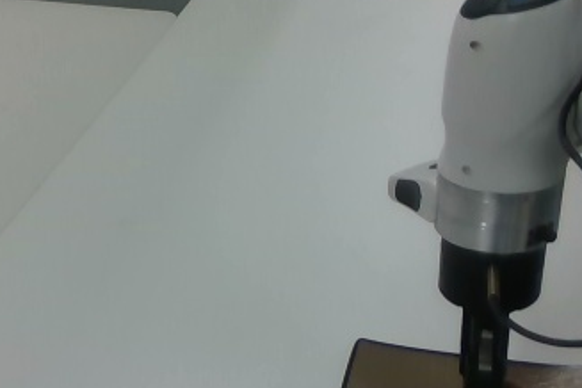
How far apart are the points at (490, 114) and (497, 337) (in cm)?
17.7
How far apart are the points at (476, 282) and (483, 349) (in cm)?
5.2
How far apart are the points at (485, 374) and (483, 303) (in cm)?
5.2
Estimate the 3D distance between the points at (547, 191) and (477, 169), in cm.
5.1
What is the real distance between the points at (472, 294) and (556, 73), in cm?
17.5
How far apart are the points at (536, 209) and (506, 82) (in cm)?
9.8
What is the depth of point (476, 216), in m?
0.762
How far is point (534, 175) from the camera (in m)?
0.741
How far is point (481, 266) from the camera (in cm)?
78.5
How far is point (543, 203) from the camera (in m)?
0.754
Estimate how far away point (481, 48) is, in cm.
71.1
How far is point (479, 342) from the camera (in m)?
0.808
